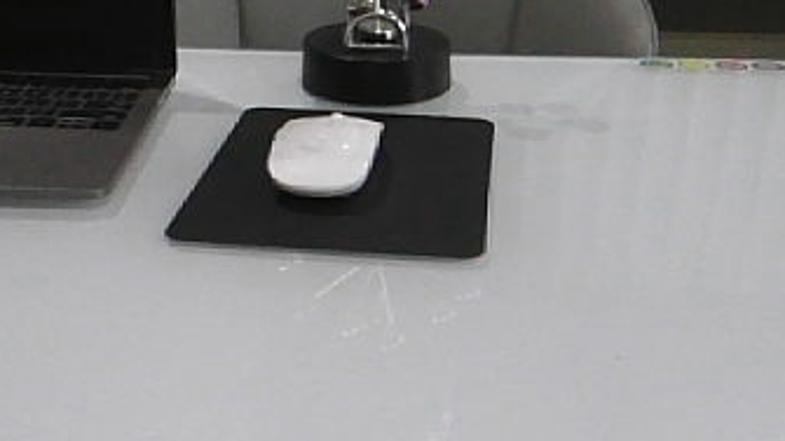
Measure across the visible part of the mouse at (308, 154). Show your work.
Real size ≈ 5.8 cm
Edge pixels: (268, 154), (373, 154)
Apparent size = 373 - 268 = 105 px
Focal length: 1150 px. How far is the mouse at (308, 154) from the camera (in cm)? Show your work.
Distance from the camera = focal length × real size / apparent size = 1150 × 5.8 / 105 = 63.5 cm
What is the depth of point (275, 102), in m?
0.788
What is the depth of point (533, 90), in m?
0.815
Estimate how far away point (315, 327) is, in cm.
51.3
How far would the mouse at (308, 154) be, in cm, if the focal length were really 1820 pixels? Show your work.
Distance from the camera = focal length × real size / apparent size = 1820 × 5.8 / 105 = 100.5 cm
